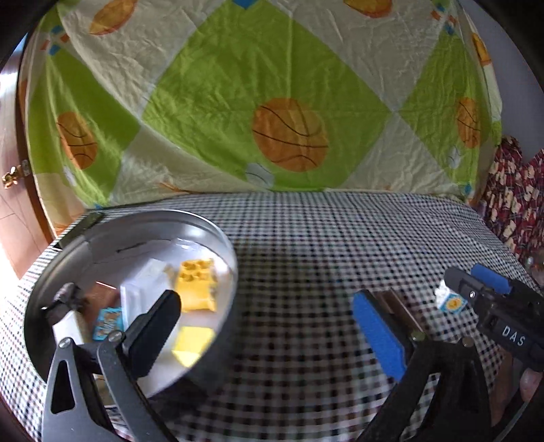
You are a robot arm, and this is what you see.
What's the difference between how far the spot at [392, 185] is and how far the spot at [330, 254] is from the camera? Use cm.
16.8 cm.
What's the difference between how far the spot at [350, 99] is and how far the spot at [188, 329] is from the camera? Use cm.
18.1 cm.
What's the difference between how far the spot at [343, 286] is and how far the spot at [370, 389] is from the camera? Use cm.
10.7 cm.
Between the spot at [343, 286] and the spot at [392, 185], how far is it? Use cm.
36.7 cm.
